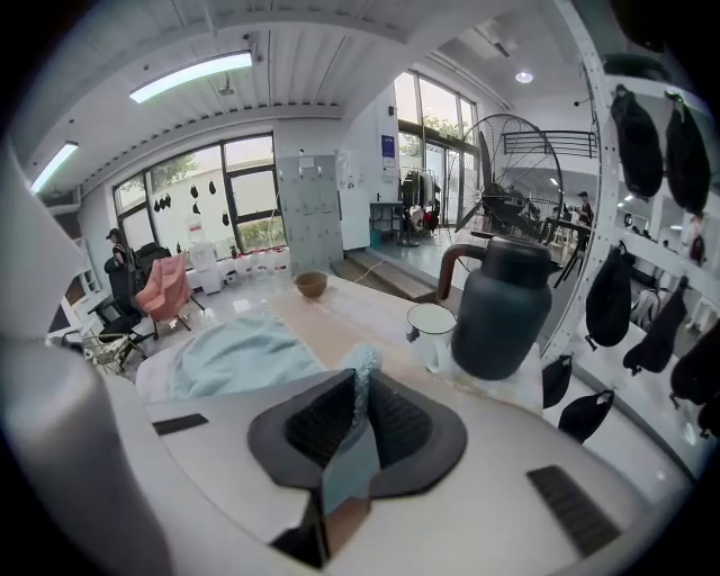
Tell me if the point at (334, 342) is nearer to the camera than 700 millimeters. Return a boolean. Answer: true
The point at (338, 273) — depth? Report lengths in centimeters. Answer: 253.7 centimeters
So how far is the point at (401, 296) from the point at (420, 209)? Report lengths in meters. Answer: 2.672 meters
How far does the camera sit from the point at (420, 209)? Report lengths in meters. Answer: 3.491 meters
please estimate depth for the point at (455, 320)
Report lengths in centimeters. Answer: 24.4 centimeters
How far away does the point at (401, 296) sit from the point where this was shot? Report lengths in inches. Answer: 67.6 inches
